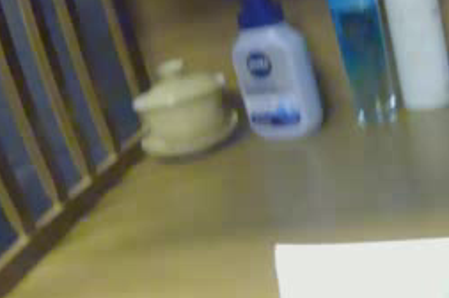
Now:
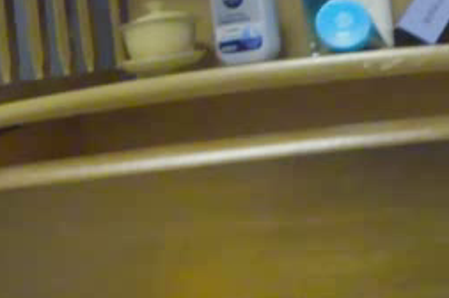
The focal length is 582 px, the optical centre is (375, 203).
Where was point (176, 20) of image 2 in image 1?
[199, 98]
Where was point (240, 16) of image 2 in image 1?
[271, 87]
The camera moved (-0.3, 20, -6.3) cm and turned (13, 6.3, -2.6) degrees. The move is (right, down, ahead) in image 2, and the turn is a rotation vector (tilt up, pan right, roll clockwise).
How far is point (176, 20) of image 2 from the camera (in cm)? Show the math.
Match in image 1: (199, 98)
Lens distortion: too large to triangulate
Estimated depth ≈ 51.8 cm
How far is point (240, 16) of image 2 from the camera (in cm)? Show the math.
Match in image 1: (271, 87)
Lens distortion: too large to triangulate
Estimated depth ≈ 52.3 cm
